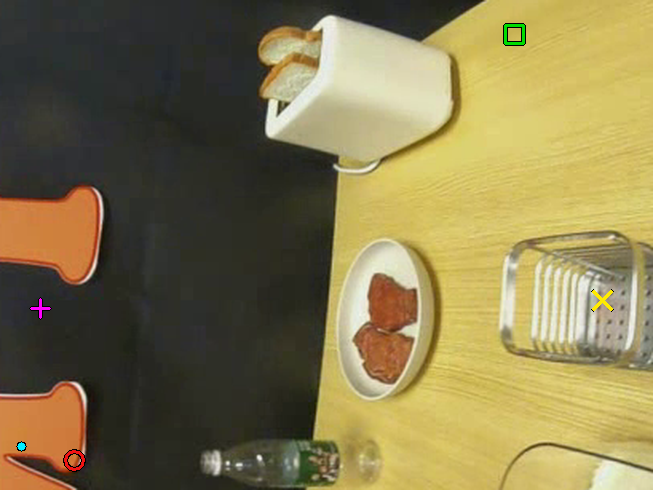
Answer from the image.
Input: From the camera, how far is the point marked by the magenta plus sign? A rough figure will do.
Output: The point marked by the magenta plus sign appears at a camera distance of 0.66 metres.
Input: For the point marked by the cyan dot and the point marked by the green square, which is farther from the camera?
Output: Out of the point marked by the cyan dot and the point marked by the green square, the one further from the camera is the point marked by the cyan dot.
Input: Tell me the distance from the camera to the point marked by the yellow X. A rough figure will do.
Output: The depth of the point marked by the yellow X is 0.31 metres.
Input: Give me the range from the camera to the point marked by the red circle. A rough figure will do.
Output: From the viewpoint of this photo, the point marked by the red circle is 0.63 metres away.
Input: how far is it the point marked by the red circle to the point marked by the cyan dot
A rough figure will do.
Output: The point marked by the red circle and the point marked by the cyan dot are 0.09 metres apart.
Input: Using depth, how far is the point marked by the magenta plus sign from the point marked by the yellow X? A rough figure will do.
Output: Measured point to point, the point marked by the magenta plus sign and the point marked by the yellow X are 0.70 metres apart.
